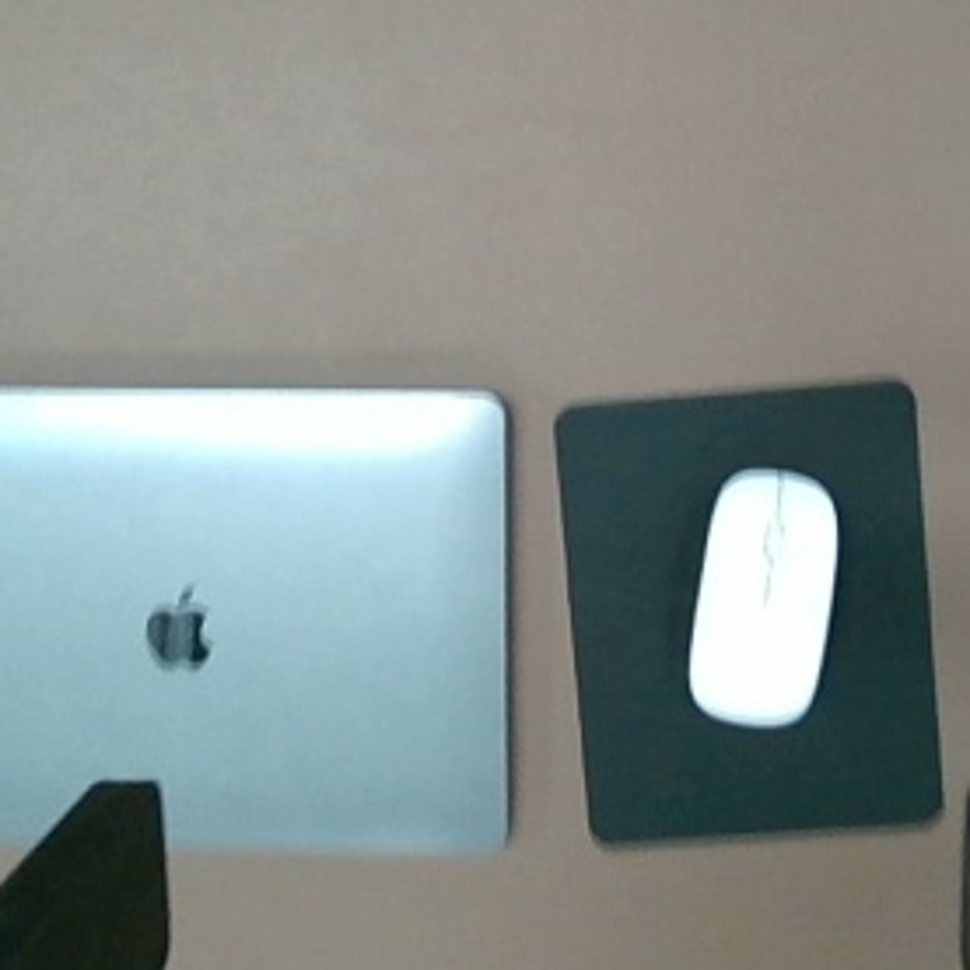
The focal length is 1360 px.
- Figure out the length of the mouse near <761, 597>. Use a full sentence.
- Tip to tip, the mouse near <761, 597> measures about 11.7 cm.
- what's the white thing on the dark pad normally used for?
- it's a computer mouse, used to move the cursor and click on things on a screen.
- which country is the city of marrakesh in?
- marrakesh is in morocco.
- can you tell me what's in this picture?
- a closed silver laptop with an apple logo sits on a brownish surface next to a white mouse on a dark mouse pad, with dark gripper fingers at the bottom edges.
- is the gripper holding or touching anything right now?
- nothing that i can see
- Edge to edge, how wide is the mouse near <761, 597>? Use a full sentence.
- The true width of the mouse near <761, 597> is 5.9 cm.
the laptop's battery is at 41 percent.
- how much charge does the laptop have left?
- the laptop's battery is at 41 percent.
